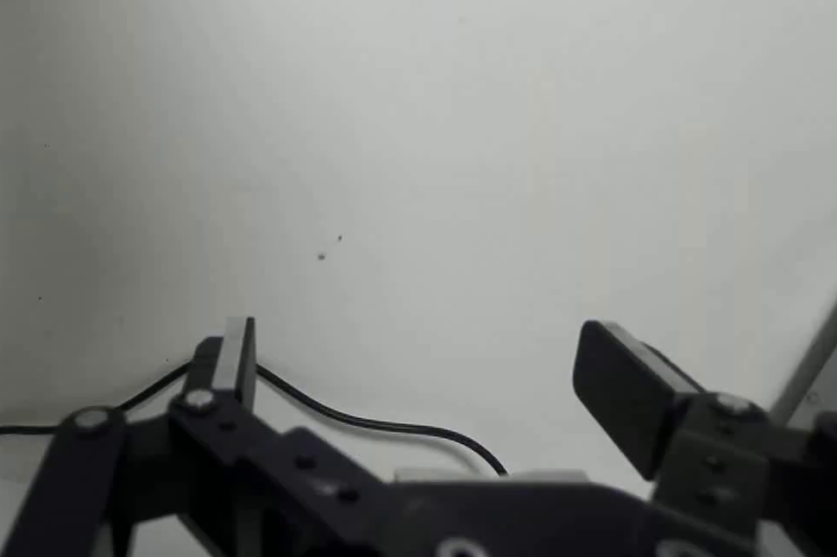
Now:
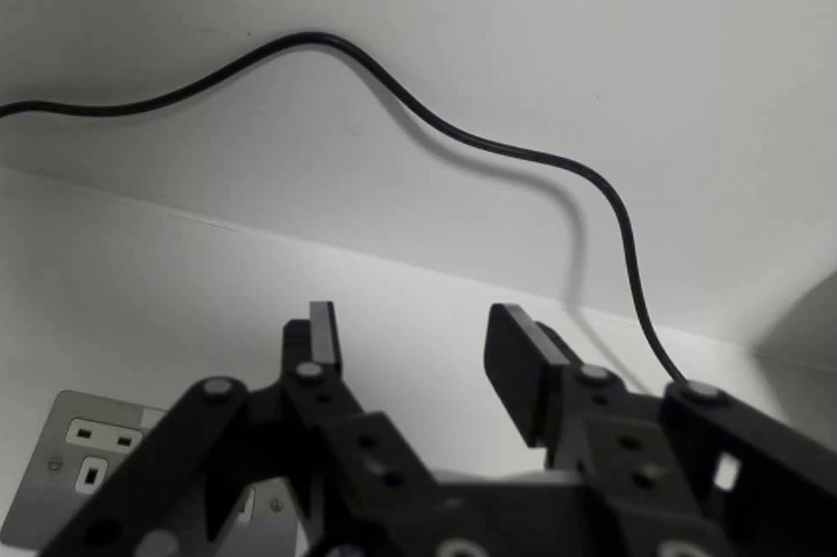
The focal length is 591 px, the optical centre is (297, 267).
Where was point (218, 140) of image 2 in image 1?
hidden
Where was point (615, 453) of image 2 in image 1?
on the gripper
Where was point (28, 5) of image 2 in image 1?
[1, 359]
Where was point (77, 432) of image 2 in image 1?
out of view
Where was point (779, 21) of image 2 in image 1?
[561, 313]
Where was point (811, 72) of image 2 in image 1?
hidden
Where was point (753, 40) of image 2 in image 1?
[549, 327]
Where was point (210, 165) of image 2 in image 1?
hidden
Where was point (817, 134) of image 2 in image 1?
hidden
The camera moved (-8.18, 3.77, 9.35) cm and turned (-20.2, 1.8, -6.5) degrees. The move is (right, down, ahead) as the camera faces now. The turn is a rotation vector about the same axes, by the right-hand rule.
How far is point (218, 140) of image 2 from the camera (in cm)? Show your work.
Match in image 1: hidden, so can't triangulate
Estimated depth: about 40.3 cm
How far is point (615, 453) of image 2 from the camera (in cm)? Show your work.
Match in image 1: it moves with the camera, so can't triangulate
Estimated depth: about 9.1 cm
